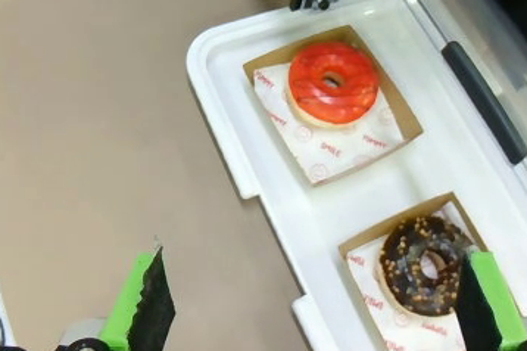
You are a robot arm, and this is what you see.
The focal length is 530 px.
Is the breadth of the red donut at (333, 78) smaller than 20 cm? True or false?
True.
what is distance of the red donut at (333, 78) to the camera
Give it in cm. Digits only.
52
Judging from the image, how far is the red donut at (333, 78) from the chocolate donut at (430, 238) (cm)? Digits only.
18
